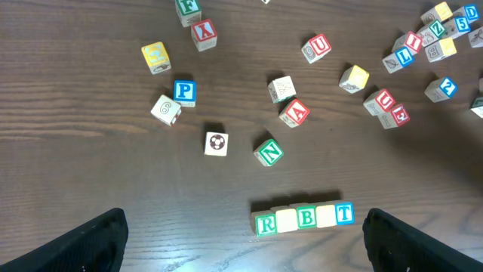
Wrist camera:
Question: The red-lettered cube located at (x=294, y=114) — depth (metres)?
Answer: about 0.367 metres

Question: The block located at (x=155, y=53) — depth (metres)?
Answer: about 0.339 metres

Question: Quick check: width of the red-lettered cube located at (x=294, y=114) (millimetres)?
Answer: about 34 millimetres

